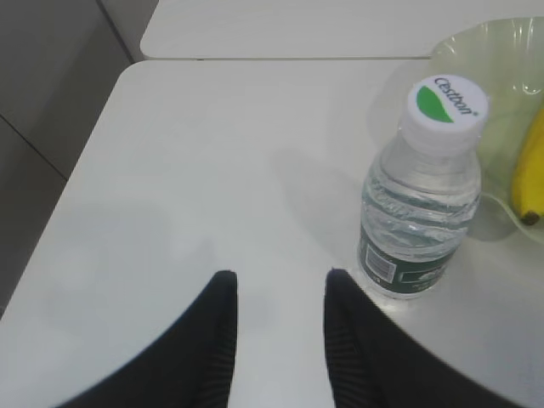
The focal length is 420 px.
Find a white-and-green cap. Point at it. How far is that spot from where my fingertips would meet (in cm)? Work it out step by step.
Where the fingertips would meet: pixel (282, 313), depth ≈ 12.0 cm
White-and-green cap: pixel (444, 116), depth ≈ 16.1 cm
Forward = object depth − fingertip depth = 16.1 − 12.0 = 4.1 cm
Right of the fingertips ≈ 6.3 cm
Down from the fingertips ≈ -6.3 cm
Distance = √(forward² + right² + down²) = √(4.1² + 6.3² + (-6.3)²) = 9.8 cm
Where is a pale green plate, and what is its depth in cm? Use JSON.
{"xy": [499, 54], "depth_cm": 37.3}
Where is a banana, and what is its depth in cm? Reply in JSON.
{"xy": [528, 180], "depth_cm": 29.9}
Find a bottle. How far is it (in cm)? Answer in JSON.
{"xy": [422, 187], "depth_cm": 19.5}
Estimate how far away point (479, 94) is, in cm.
16.4
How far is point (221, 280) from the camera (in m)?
0.11
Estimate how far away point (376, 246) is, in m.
0.24
